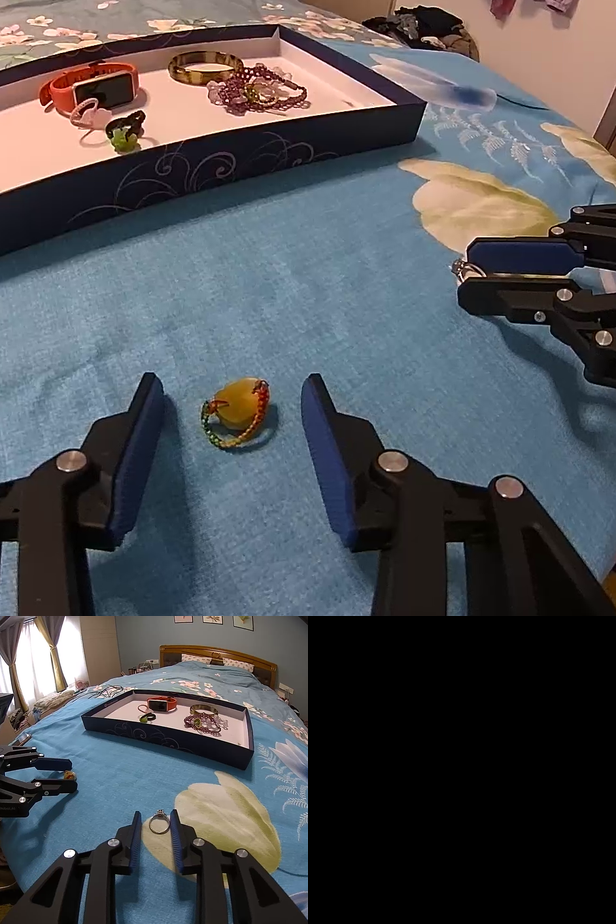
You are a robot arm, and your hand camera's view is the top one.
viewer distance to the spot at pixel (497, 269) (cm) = 18.3
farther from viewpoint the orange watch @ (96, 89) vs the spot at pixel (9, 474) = orange watch @ (96, 89)
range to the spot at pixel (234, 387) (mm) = 121
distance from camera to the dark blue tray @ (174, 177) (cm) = 17.0
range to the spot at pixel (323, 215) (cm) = 19.4
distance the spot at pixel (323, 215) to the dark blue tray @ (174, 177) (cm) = 7.3
